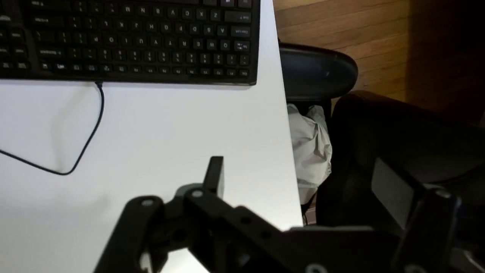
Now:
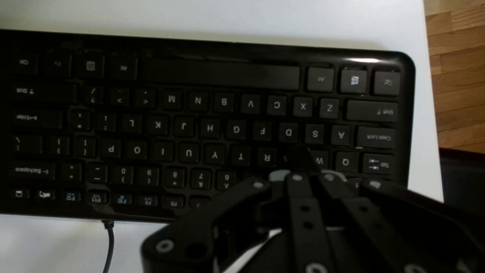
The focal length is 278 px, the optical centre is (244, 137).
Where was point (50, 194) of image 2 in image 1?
[63, 66]
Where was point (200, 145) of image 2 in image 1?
[147, 36]
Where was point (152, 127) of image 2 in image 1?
[118, 26]
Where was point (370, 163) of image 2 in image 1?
[238, 45]
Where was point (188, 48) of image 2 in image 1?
out of view
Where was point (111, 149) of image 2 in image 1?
[96, 39]
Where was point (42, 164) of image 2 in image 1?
[56, 48]
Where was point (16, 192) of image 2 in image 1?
[43, 65]
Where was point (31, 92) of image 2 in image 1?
[41, 4]
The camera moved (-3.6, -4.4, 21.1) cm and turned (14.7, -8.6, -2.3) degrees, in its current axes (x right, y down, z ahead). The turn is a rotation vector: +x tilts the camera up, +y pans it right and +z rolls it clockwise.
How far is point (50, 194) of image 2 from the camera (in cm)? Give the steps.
Match in image 1: (63, 66)
Lens distortion: small
Without the rotation = (63, 66) rotated by (-14.7, 8.6, 2.3) degrees = (123, 136)
Disparity in x = 123 - 50 = 73 px
Pixels from centre = 123 - 244 = -121 px
Depth = (focal length × move right - pixels from centre × move ahead) / disparity = (278 × (-3.6) - (-121) × 21.1) / 73 = (-1000.8 - (-2553.1)) / 73 = 1552.3 / 73 = 21.3 cm
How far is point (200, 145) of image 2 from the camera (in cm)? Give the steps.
Match in image 1: (147, 36)
Lens distortion: small
Without the rotation = (147, 36) rotated by (-14.7, 8.6, 2.3) degrees = (198, 111)
Disparity in y = 111 - 145 = -34 px
Pixels from centre = 111 - 137 = -26 px
Depth = (focal length × move down - pixels from centre × move ahead) / disparity = (278 × (-4.4) - (-26) × 21.1) / (-34) = (-1223.2 - (-548.6)) / (-34) = -674.6 / (-34) = 19.8 cm
